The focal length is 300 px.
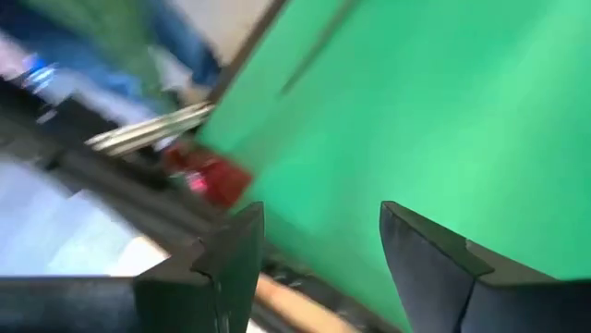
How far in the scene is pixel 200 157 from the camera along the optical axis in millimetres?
377

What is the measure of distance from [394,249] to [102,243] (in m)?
1.53

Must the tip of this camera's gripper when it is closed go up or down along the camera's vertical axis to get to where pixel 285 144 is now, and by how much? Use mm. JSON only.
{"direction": "up", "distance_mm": 43}

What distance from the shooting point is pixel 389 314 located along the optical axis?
30.0 centimetres

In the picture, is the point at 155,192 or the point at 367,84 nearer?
the point at 155,192

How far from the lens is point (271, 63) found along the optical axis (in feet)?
1.34

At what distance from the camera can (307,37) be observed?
408 mm

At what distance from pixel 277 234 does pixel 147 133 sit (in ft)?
0.61

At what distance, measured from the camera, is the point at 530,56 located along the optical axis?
1.135ft

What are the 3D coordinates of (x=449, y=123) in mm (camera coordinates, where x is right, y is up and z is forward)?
(178, 47, 344)

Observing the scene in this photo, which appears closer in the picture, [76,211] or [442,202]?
[442,202]

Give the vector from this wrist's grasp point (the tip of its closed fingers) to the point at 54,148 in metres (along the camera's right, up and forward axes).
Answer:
(-0.164, 0.029, 0.081)

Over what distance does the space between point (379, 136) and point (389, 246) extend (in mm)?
272

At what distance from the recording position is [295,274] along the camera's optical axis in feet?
0.93

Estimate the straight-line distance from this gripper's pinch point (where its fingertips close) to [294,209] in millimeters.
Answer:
241

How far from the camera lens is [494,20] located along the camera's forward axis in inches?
14.38

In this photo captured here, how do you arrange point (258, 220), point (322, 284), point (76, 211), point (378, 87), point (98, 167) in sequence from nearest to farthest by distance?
point (258, 220) < point (98, 167) < point (322, 284) < point (378, 87) < point (76, 211)

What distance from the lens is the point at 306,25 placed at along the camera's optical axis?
41.4cm

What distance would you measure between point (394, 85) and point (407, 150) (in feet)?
0.28

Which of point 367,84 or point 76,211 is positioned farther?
point 76,211

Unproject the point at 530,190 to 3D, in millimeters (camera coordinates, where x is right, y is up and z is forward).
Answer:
(246, -27, 310)

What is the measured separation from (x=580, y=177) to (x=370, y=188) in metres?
0.21

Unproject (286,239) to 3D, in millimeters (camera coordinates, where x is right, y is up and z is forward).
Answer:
(-9, -85, 340)

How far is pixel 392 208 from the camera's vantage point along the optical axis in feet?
0.32

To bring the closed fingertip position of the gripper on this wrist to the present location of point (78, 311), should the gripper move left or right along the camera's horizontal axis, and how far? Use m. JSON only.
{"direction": "left", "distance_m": 0.036}

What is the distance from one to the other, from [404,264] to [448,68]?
345mm

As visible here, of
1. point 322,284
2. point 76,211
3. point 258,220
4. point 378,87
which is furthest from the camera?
point 76,211
